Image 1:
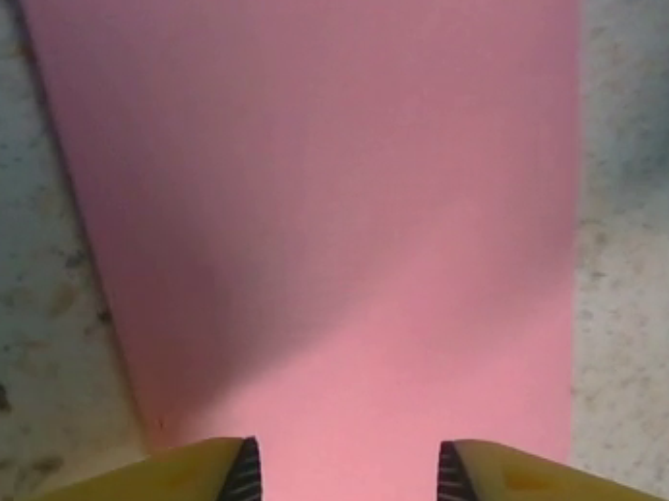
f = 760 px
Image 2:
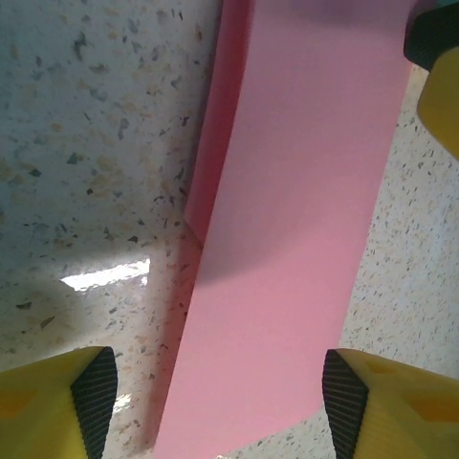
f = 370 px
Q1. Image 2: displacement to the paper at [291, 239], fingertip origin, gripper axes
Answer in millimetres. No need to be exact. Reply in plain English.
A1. Looks like 26 millimetres right, 7 millimetres up and 54 millimetres forward.

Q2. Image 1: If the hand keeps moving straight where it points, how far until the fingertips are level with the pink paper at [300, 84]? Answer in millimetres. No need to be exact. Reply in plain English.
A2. 26 millimetres from the fingertips.

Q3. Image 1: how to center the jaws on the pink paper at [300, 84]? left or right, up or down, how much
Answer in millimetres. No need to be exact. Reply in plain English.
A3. 7 millimetres left and 42 millimetres up, then it's aligned.

